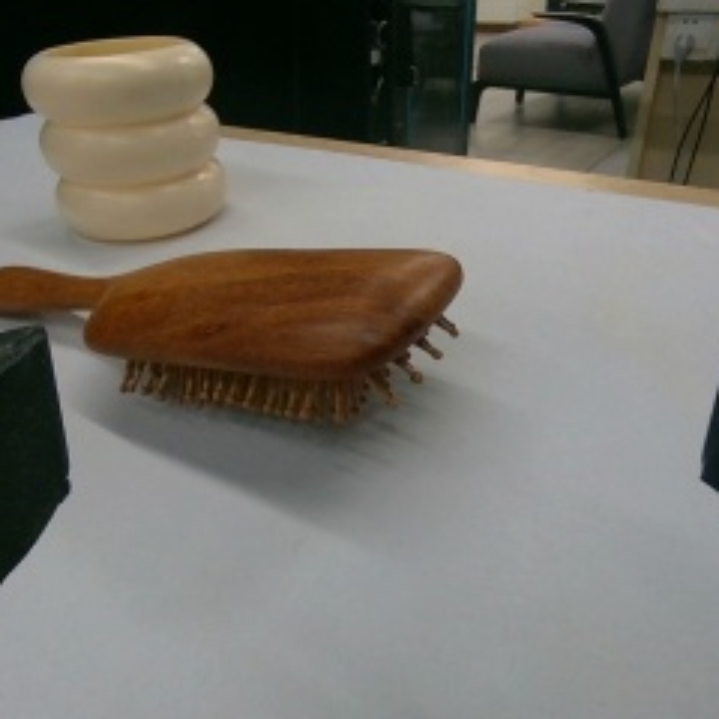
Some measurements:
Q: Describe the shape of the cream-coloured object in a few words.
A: Three stacked rounded rings
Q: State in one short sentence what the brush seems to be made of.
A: The brush seems to be made of wood.
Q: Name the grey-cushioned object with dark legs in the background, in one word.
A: Chair
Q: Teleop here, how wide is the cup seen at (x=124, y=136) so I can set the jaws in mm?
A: 97 mm
